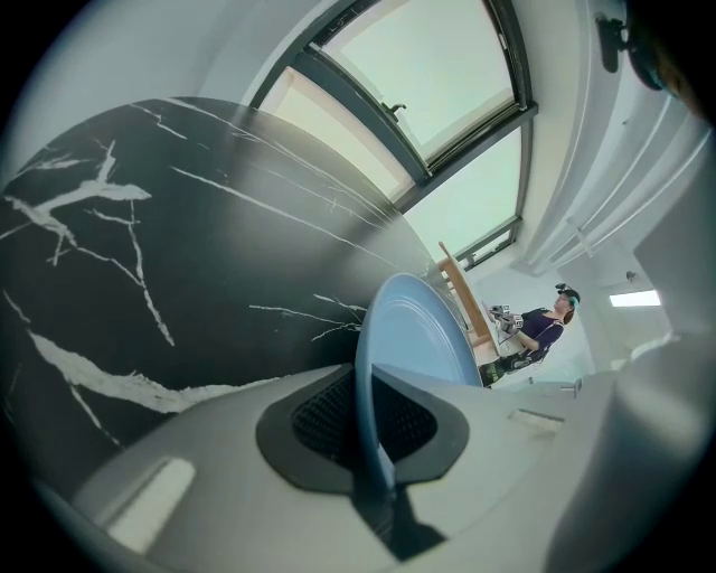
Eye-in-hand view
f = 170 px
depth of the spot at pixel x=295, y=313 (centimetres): 11
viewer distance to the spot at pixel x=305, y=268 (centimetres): 13
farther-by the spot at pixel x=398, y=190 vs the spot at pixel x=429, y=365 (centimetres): 79
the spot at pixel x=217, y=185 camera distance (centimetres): 10
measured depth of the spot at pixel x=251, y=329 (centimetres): 8
